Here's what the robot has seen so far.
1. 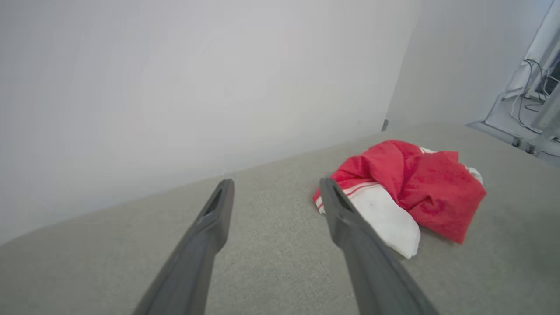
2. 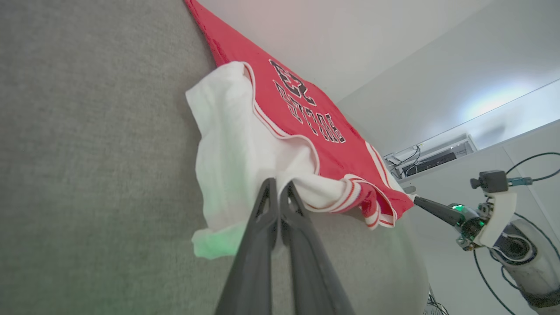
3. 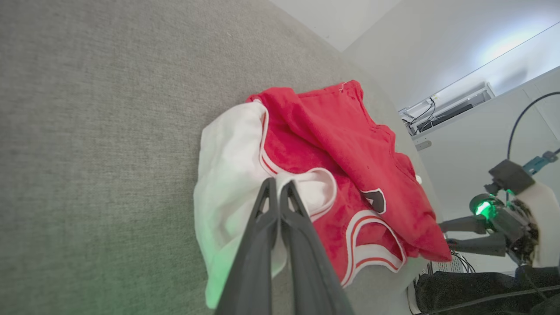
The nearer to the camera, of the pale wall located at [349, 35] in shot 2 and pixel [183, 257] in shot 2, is pixel [183, 257] in shot 2.
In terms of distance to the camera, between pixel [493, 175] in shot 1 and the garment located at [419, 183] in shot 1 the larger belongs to pixel [493, 175] in shot 1.
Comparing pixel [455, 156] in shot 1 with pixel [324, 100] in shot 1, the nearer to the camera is pixel [455, 156] in shot 1.
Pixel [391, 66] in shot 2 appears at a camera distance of 600 millimeters.
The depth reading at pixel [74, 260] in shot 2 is 98 millimeters.
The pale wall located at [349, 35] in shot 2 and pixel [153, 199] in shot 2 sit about 518 millimeters from each other.
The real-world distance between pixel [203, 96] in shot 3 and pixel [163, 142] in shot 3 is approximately 49 millimeters.
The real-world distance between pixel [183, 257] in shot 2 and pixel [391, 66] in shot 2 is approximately 674 millimeters.
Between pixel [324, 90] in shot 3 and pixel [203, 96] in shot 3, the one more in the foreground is pixel [203, 96] in shot 3.
